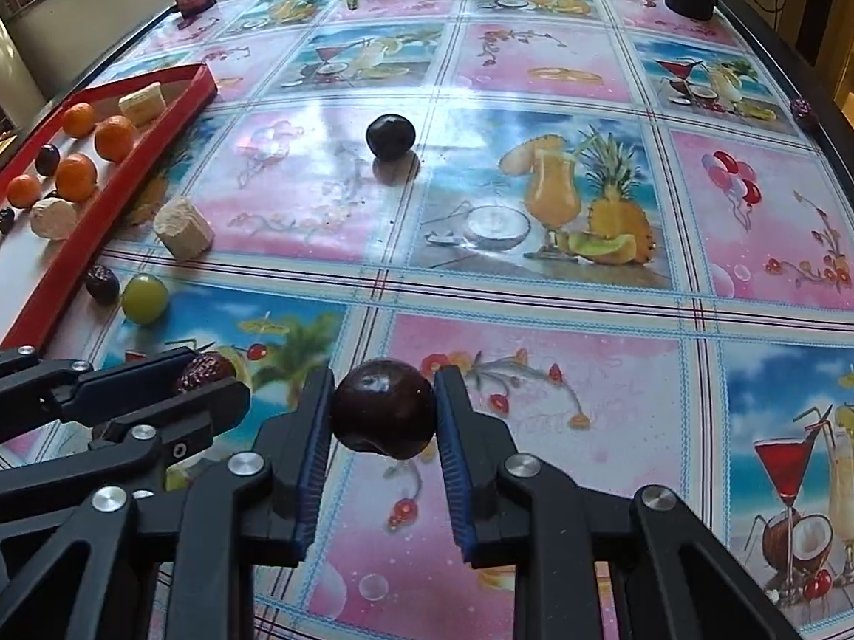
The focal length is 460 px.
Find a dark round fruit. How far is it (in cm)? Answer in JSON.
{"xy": [383, 407], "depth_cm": 10.4}
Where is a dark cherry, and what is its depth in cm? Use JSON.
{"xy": [100, 281], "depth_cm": 21.5}
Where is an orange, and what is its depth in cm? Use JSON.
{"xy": [117, 131], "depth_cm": 29.2}
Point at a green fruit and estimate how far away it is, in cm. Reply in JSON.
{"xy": [145, 297], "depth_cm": 20.2}
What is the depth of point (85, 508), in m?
0.057
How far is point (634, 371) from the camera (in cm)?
15.5
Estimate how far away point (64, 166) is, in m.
0.268
